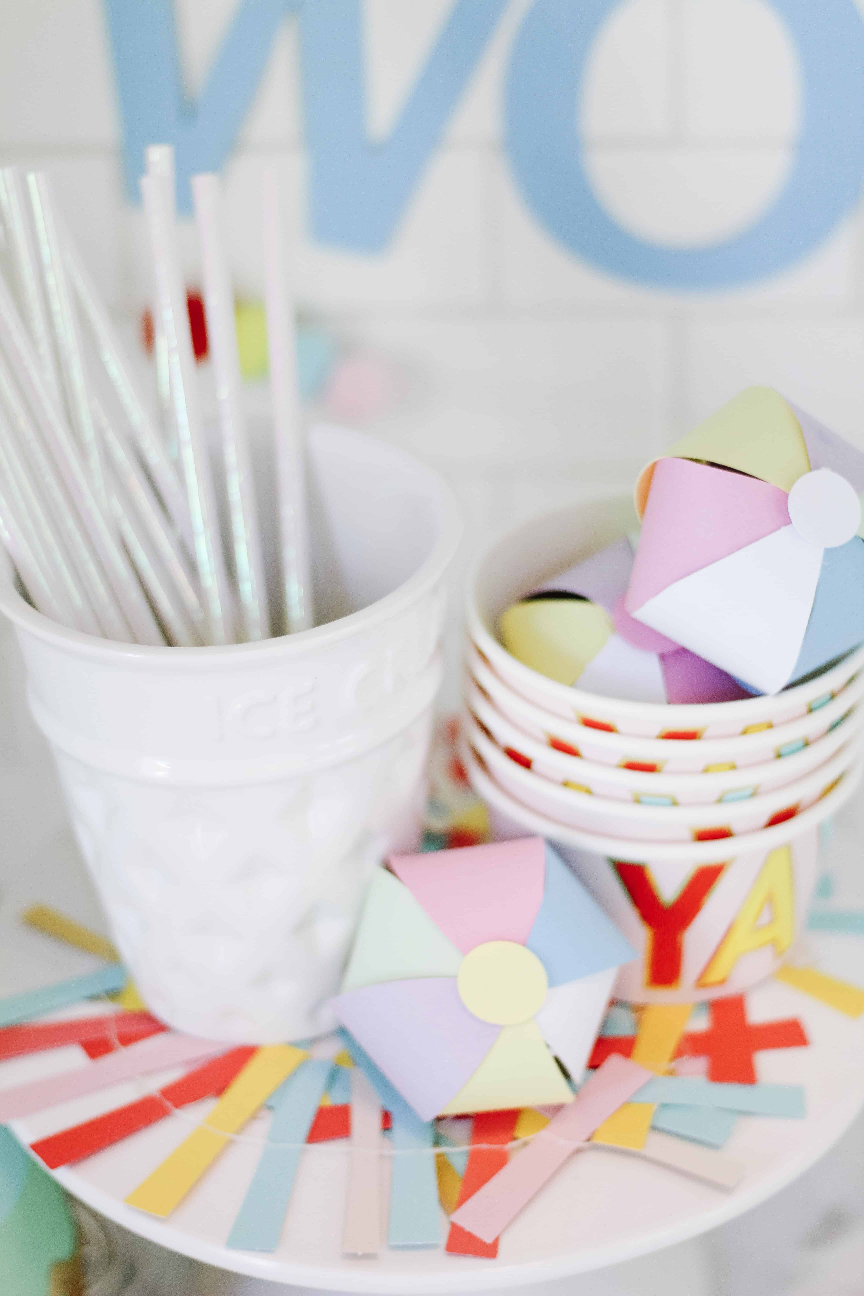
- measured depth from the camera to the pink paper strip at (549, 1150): 40.4 cm
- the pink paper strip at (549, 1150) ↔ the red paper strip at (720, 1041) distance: 5.4 cm
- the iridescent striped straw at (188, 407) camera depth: 40.9 cm
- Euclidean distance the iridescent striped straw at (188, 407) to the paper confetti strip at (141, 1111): 16.2 cm
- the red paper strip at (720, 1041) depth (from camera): 43.2 cm
